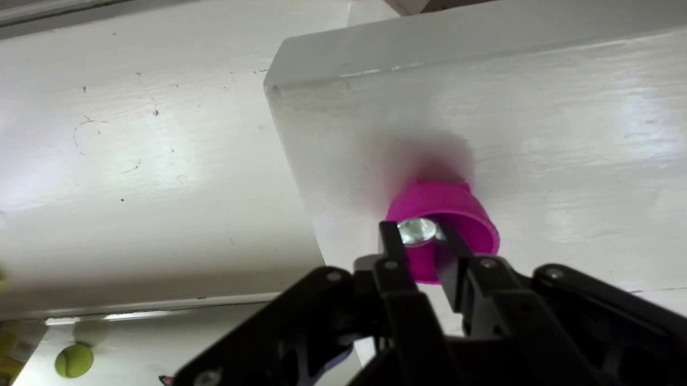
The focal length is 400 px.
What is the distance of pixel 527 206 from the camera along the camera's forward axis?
0.224 m

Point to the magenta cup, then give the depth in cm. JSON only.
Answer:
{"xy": [441, 199], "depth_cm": 19.0}

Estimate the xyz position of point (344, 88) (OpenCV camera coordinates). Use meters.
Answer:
(0.000, -0.047, 0.180)

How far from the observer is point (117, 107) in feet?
1.439

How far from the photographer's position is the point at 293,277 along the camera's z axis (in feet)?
2.012

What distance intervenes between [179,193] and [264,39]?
24.2 cm

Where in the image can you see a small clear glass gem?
(417, 232)

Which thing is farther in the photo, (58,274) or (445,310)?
(58,274)

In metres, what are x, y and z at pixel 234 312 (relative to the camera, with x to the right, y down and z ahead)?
(-0.188, 0.205, 0.690)

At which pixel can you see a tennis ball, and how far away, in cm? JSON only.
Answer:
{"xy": [75, 361], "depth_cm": 77.7}

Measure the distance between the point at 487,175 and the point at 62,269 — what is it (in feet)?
2.302

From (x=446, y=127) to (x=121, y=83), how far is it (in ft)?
1.213

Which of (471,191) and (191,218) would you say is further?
(191,218)

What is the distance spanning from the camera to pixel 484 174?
21.0cm

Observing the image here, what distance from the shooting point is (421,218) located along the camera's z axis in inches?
7.75

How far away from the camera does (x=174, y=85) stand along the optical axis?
0.417 m

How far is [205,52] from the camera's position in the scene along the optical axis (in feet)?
1.287

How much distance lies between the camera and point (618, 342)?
0.101m

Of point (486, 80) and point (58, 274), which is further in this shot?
point (58, 274)

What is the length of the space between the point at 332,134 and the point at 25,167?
50.2 centimetres
